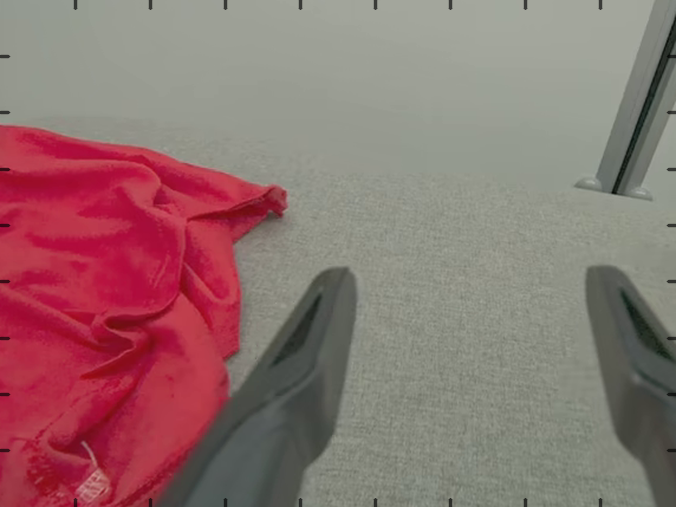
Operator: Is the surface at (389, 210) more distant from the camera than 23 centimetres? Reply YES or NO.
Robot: YES
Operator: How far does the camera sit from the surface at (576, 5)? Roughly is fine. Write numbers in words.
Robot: sixty-four centimetres
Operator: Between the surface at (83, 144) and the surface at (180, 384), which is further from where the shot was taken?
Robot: the surface at (83, 144)
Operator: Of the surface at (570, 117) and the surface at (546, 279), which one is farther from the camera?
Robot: the surface at (570, 117)
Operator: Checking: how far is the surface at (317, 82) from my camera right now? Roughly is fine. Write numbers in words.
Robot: seventy-seven centimetres
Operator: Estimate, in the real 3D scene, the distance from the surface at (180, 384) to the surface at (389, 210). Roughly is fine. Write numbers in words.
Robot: nineteen centimetres
